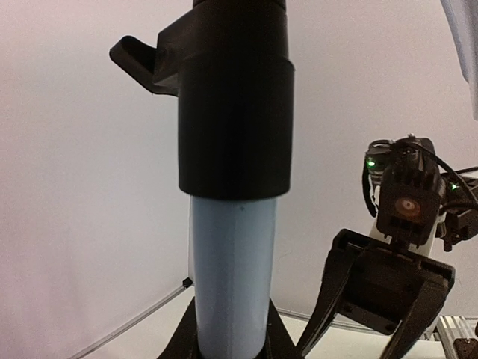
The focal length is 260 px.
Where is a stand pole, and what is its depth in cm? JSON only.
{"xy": [231, 269], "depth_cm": 5.1}
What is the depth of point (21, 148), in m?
0.280
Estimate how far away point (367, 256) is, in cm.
15.2
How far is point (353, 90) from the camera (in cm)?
49.6
